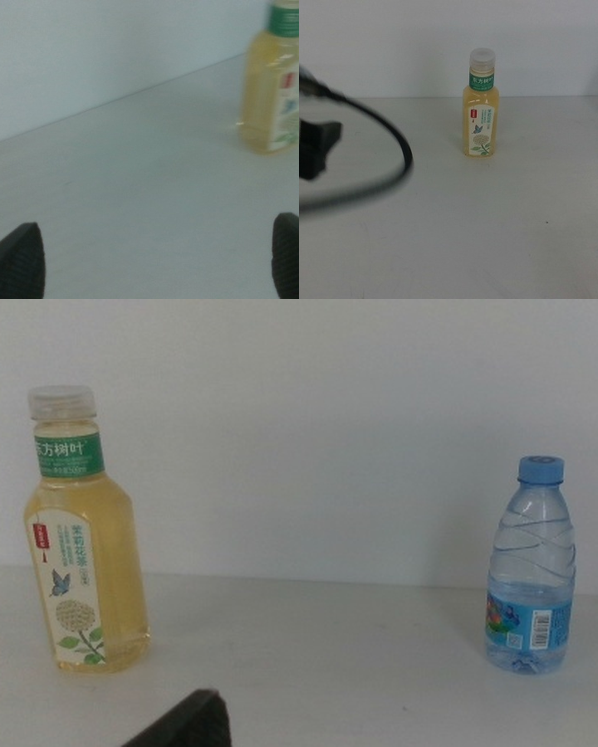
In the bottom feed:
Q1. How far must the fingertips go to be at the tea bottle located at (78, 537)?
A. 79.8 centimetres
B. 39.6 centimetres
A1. B

